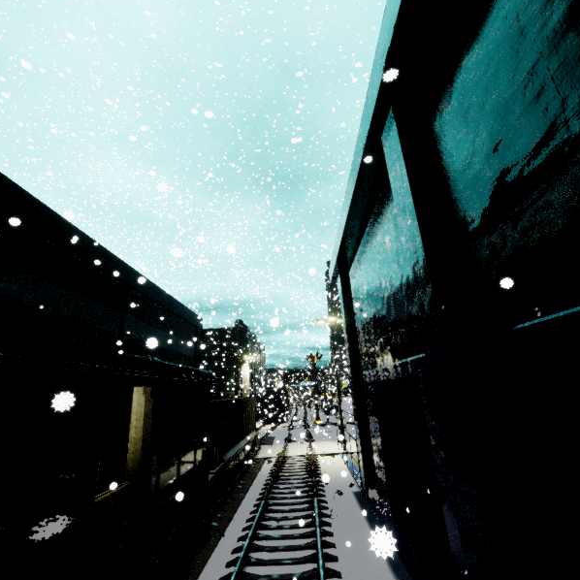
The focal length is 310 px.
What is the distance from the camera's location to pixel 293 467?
19.0 m

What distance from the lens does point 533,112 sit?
344cm

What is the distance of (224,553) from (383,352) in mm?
7674

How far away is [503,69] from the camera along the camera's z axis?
151 inches

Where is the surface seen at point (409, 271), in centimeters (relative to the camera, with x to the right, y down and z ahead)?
(240, -38, 620)

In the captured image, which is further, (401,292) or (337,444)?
(337,444)

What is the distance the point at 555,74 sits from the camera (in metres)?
3.13

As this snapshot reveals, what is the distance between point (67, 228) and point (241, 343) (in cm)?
3989

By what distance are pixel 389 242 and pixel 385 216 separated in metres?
0.83

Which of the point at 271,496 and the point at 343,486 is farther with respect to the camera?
the point at 343,486

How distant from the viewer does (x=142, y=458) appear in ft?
37.0

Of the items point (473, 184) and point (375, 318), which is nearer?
point (473, 184)

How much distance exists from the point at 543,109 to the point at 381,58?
3.65 meters

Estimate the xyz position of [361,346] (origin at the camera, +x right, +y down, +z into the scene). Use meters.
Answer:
(3.27, 2.58, 14.26)

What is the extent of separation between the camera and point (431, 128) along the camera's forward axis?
5.88m

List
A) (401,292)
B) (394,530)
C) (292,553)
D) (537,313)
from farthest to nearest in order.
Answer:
(394,530) > (292,553) > (401,292) > (537,313)

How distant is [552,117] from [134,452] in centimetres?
1396

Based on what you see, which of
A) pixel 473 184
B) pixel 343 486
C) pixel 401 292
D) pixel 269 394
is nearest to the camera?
pixel 473 184

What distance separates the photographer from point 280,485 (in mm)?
15601

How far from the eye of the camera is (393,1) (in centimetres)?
502

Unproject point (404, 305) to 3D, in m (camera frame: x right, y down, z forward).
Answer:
(2.99, 0.38, 8.08)

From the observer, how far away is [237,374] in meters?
44.3

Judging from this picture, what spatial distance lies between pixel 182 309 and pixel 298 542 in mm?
16868
